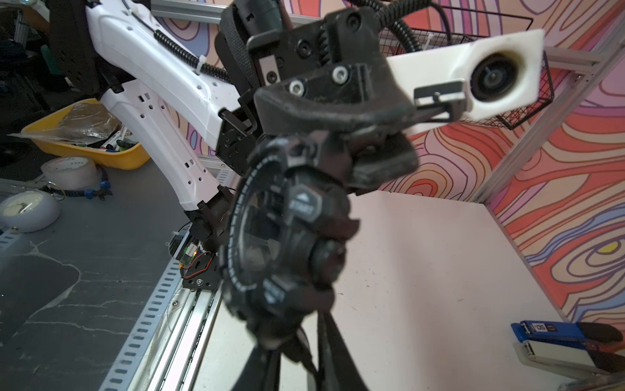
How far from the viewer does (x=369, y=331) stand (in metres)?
0.413

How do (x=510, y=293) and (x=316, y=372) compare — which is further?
(x=510, y=293)

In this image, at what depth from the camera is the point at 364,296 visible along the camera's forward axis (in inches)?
18.06

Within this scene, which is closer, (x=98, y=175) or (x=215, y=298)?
(x=215, y=298)

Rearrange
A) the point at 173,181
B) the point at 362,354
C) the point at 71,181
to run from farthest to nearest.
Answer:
the point at 71,181, the point at 362,354, the point at 173,181

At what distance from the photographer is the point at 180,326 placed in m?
0.390

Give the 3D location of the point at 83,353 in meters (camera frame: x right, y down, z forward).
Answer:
(-0.349, 0.235, 0.349)

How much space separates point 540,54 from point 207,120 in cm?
26.6

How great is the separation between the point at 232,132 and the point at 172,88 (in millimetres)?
86

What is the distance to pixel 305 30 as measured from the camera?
0.131m

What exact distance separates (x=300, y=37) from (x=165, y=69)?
0.604ft

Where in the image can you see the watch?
[264,233]

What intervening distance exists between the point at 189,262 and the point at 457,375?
1.761ft

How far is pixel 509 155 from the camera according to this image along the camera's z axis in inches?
24.64

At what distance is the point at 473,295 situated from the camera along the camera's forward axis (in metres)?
0.484

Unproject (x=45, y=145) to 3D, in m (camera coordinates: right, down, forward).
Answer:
(-0.690, -0.126, 0.586)

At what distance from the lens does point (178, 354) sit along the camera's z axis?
36.2cm

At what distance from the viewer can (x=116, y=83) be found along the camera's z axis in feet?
0.918
